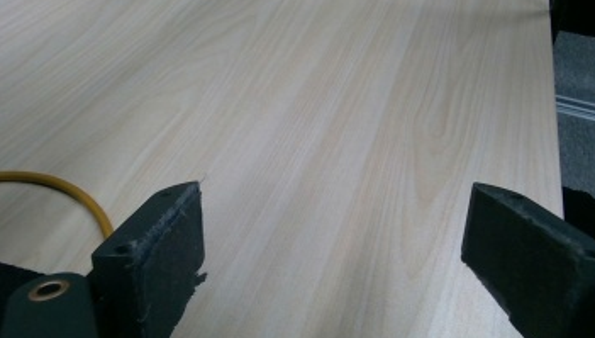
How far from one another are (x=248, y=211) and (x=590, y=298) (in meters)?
0.149

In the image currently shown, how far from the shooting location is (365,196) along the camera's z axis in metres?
0.198

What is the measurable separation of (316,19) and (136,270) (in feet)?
0.960

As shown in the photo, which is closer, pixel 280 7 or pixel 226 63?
pixel 226 63

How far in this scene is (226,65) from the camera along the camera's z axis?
27.4 centimetres

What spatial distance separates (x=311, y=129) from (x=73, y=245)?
142 millimetres

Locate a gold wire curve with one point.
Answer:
(34, 177)

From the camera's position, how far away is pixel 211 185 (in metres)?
0.202

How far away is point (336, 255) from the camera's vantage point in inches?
6.90

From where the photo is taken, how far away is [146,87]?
10.12 inches

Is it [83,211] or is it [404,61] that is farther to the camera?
[404,61]

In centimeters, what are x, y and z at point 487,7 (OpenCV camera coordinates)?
(17.1, -14.5, 33.2)

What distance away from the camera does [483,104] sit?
0.808 feet

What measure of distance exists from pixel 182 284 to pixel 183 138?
15.3 centimetres

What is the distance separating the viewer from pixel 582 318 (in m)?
0.066

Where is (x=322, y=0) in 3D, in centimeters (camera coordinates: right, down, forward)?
(2.3, -15.2, 33.7)

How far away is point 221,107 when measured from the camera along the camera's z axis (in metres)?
0.243

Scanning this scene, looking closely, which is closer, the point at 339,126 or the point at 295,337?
the point at 295,337
